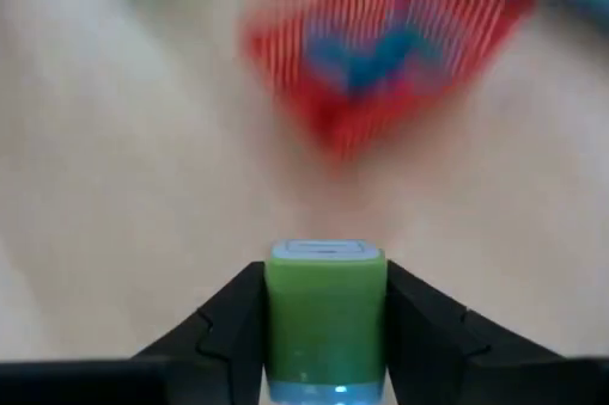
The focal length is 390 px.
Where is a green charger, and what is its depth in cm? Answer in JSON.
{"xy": [326, 274], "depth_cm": 8.5}
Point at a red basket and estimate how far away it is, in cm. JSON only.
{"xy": [466, 25], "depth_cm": 25.7}
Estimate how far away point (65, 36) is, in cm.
36.4
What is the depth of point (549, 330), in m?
0.218
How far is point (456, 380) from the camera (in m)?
0.061
